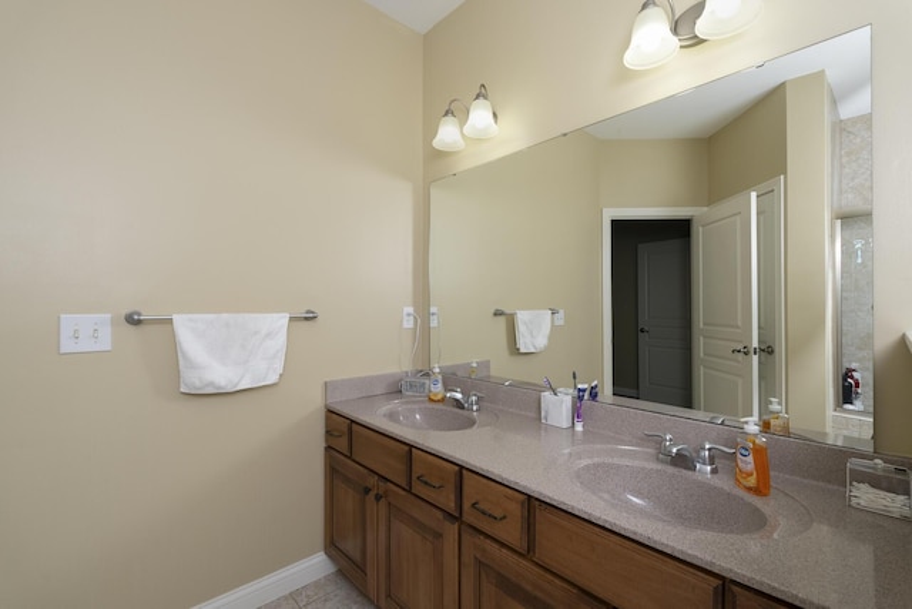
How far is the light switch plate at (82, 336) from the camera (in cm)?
132.0
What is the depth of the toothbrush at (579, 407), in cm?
144.5
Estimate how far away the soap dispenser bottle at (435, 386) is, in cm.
193.0
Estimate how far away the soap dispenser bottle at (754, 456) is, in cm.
96.7
